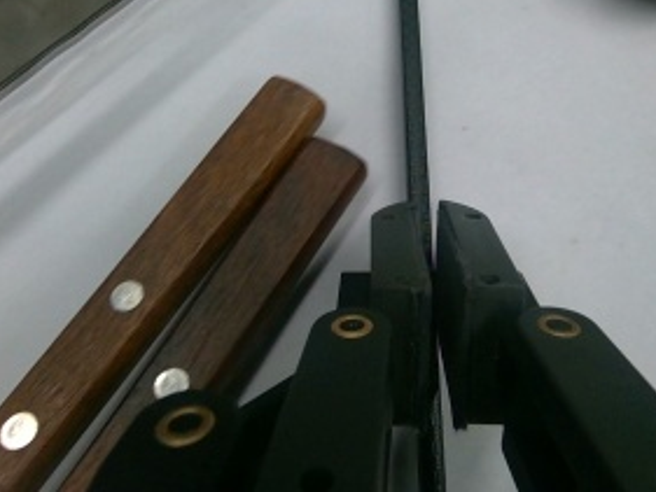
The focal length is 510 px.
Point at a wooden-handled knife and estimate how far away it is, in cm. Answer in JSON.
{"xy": [26, 439], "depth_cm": 8.8}
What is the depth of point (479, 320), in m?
0.076
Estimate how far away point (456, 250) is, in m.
0.086
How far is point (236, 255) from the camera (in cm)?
10.5
